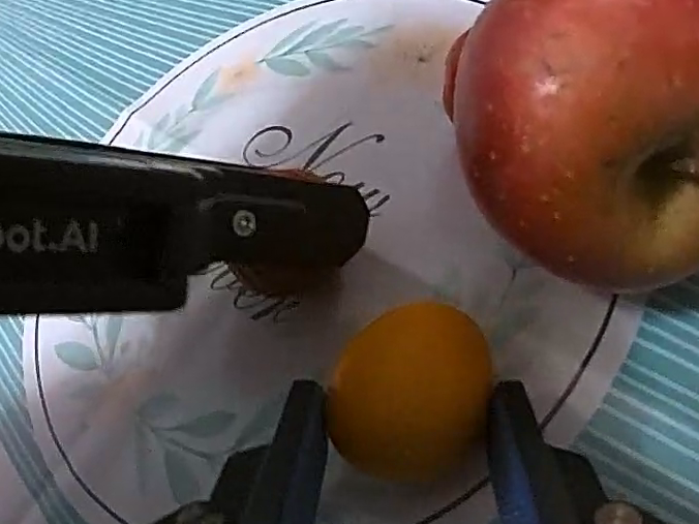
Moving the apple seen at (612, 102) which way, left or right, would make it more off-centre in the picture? right
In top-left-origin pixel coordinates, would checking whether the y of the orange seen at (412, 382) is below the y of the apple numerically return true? no
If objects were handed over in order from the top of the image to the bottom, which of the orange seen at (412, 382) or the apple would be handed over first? the apple
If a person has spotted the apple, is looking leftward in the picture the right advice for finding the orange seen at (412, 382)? yes
